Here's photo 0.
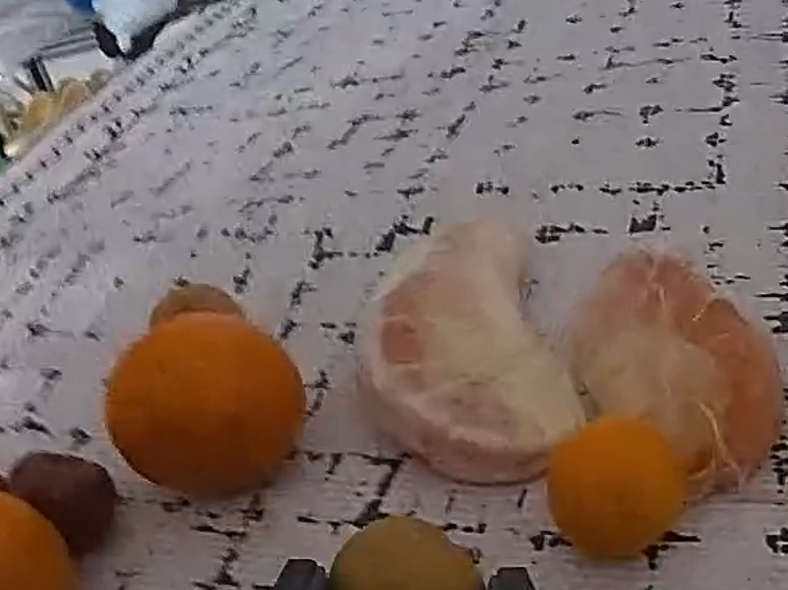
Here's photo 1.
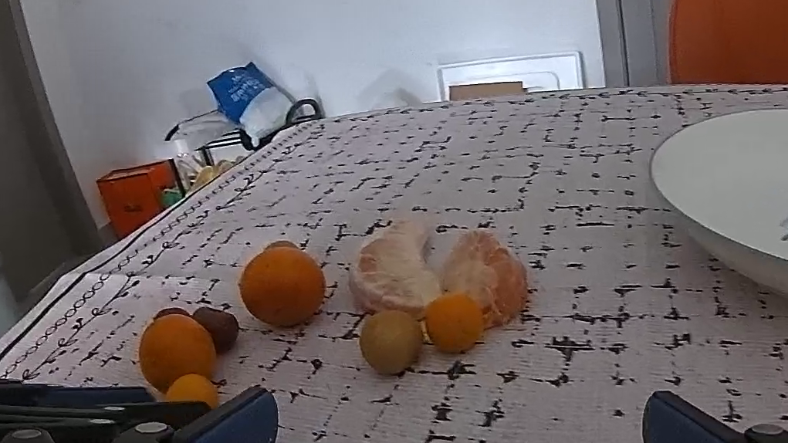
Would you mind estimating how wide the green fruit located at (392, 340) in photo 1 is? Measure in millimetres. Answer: For the green fruit located at (392, 340) in photo 1, the width is 26 mm.
